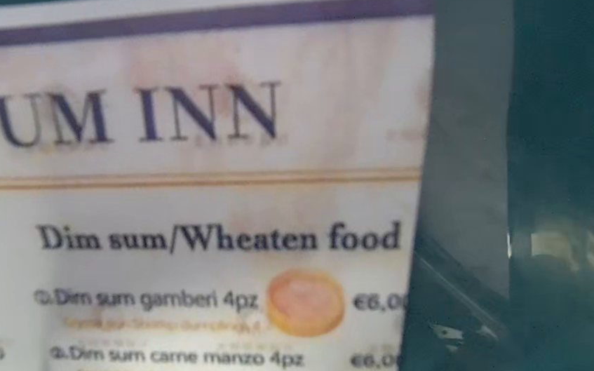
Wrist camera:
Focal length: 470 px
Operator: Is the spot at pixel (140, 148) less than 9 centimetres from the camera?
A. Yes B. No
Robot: A
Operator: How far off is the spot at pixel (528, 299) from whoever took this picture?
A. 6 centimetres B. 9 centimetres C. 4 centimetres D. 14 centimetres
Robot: B
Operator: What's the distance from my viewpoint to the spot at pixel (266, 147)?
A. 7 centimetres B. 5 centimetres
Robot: A
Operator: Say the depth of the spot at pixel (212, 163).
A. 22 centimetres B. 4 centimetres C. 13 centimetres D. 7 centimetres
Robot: D
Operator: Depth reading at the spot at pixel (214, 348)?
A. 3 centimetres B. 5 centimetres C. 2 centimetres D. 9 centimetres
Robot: D
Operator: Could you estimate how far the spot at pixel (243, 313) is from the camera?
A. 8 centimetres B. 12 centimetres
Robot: A
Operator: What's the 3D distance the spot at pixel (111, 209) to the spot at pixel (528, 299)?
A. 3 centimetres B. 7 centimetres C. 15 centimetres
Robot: B
